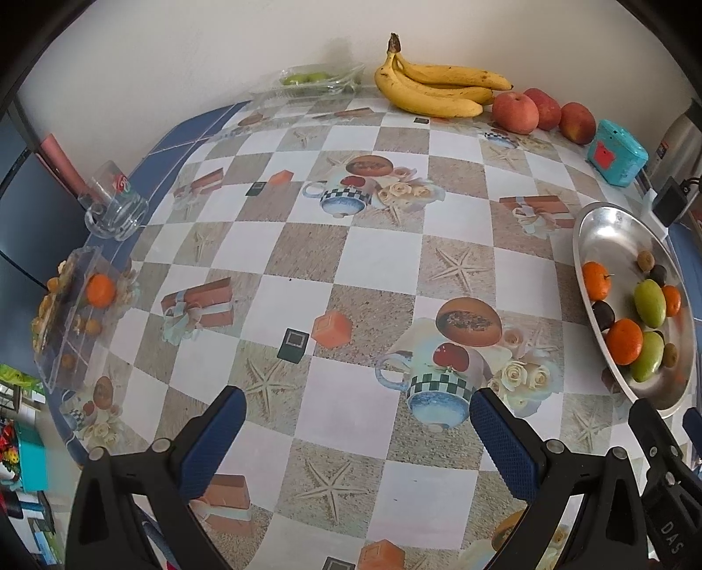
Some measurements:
Operator: Find the difference in distance from the camera, the checkered tabletop at (382, 262) versus the surface at (272, 384). In meters, please.
Robot: Roughly 0.031 meters
Operator: I'd like to know the distance between the checkered tabletop at (382, 262) and the surface at (203, 103). In meters, please.
Robot: Roughly 0.657 meters
Operator: Depth of the surface at (234, 96) minus depth of the surface at (465, 312)? In meters, please.
Robot: Roughly 0.236 meters
Operator: What's the camera's distance to the surface at (339, 193)? In meters, please.
Robot: Roughly 0.260 meters
Operator: Which is the far one, the surface at (227, 186) or the surface at (203, 103)?
Robot: The surface at (203, 103)
Operator: Tell me how far it is between the surface at (465, 312) and the surface at (234, 96). In meters, please.
Robot: Roughly 0.658 meters
